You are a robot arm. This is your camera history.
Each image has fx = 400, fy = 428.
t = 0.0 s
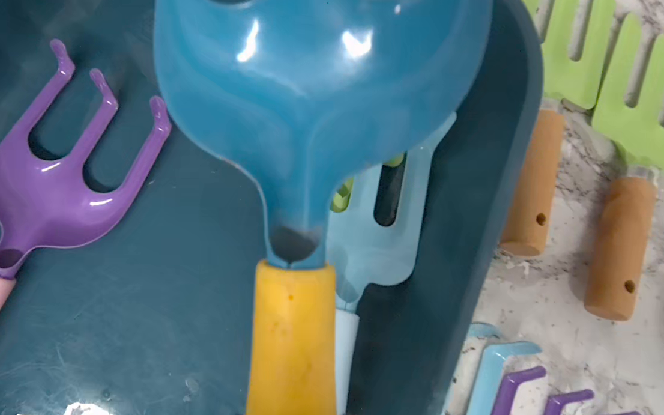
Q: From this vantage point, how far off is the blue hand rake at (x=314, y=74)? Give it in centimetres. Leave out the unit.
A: 8.4
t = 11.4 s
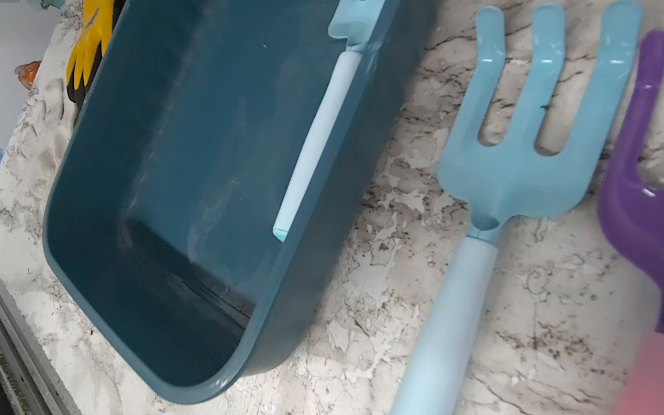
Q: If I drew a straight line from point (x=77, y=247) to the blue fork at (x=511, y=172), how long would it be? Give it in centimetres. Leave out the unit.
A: 29.2
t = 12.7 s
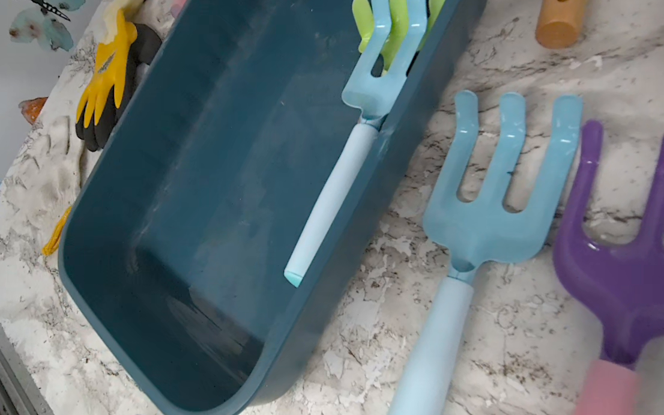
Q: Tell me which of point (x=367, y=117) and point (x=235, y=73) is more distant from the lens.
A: point (x=235, y=73)
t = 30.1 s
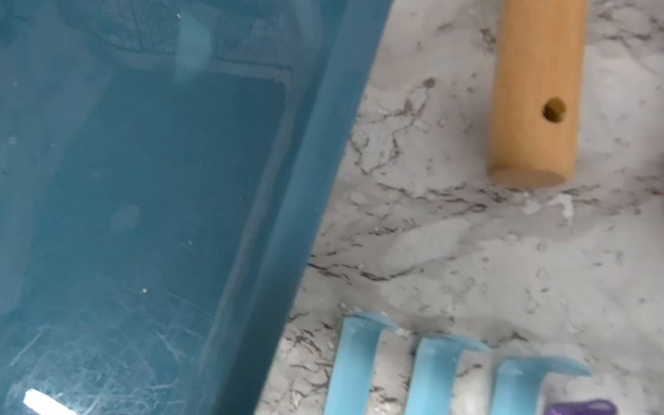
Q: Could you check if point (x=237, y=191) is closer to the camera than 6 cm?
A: No.
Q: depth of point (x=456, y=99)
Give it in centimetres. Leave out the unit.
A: 14.7
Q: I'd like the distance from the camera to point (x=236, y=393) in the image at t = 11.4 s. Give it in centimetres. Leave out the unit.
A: 25.6
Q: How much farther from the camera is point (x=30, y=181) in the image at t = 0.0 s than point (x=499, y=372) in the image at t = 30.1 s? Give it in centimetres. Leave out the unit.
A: 4.1
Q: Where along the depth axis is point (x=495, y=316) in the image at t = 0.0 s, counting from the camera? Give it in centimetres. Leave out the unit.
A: 25.4
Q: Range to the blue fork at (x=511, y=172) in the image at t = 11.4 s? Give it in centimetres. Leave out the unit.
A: 20.5
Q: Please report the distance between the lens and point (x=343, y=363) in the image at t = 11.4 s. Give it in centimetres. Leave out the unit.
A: 22.7
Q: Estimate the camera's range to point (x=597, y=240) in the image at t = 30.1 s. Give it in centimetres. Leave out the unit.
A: 14.4
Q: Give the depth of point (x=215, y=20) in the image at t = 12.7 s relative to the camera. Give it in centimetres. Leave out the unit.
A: 36.3
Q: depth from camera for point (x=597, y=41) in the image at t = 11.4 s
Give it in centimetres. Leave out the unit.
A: 21.1
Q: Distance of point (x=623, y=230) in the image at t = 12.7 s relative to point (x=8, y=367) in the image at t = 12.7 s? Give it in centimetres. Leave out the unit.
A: 56.7
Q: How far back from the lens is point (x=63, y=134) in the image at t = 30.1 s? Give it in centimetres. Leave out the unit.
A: 14.0
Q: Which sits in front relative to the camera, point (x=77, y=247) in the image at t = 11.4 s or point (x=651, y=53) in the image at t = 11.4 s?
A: point (x=651, y=53) in the image at t = 11.4 s
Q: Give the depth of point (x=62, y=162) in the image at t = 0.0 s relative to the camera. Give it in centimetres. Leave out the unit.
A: 18.7
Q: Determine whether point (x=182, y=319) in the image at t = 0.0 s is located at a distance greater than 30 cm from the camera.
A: No.
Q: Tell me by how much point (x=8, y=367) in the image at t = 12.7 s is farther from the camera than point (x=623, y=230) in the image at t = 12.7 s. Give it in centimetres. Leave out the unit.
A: 18.5
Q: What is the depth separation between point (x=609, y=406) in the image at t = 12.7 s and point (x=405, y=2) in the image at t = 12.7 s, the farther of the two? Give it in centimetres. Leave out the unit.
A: 10.6
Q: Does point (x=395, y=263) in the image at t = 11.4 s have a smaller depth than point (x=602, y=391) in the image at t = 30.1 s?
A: No.
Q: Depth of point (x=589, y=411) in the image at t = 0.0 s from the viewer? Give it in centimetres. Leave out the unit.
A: 26.3
